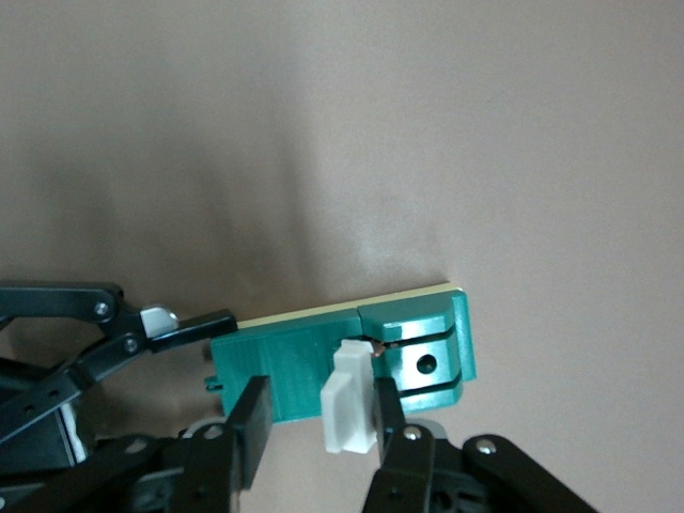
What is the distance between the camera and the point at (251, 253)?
207 millimeters.
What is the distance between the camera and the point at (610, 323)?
229 millimeters.
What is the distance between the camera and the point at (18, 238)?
197 millimeters.
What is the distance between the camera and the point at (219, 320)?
188 millimeters.
